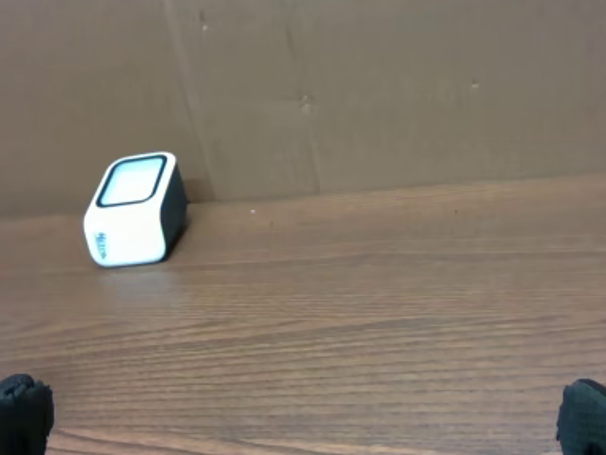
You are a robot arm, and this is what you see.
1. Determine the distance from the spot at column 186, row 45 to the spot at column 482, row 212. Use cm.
Around 39.2 centimetres
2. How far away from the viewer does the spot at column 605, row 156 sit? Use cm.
Around 55.6 centimetres
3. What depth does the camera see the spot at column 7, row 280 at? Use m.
Around 0.604 metres
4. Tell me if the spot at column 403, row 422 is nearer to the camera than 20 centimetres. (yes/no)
No
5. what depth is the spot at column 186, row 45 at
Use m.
Around 0.613 metres
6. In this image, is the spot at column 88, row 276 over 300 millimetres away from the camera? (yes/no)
Yes
